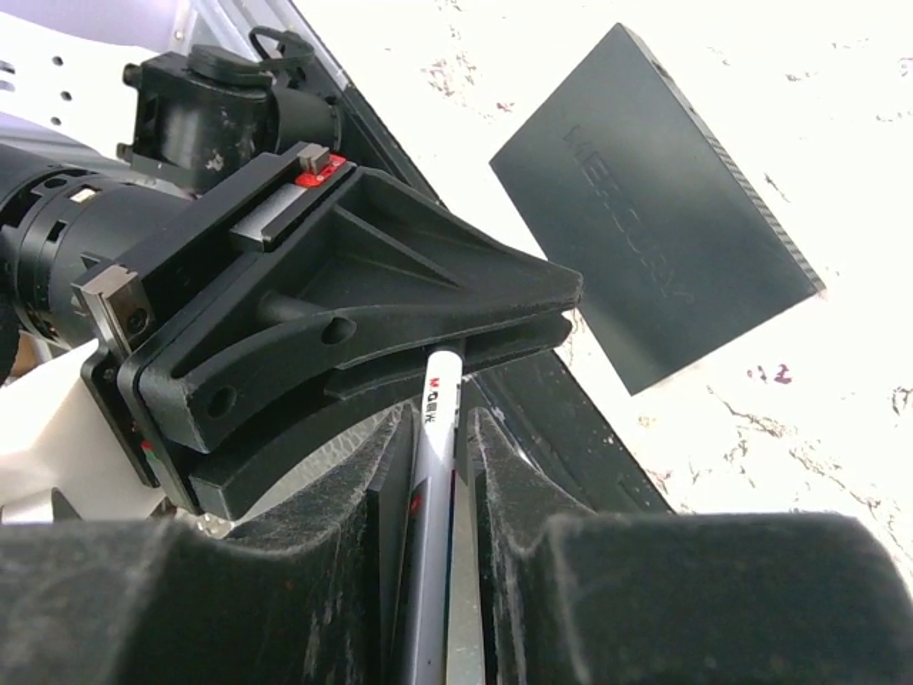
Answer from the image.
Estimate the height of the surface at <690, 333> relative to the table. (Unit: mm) ~24 mm
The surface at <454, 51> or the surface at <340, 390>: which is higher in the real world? the surface at <340, 390>
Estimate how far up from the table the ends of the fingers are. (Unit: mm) ~192 mm
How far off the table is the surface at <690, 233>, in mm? ~24 mm
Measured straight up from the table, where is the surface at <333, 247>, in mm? ~192 mm
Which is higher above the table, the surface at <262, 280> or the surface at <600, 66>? the surface at <262, 280>
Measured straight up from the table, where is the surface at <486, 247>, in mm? ~152 mm
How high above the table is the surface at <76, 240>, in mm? ~248 mm
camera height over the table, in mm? ~297 mm
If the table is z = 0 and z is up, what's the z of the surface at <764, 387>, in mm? ~0 mm
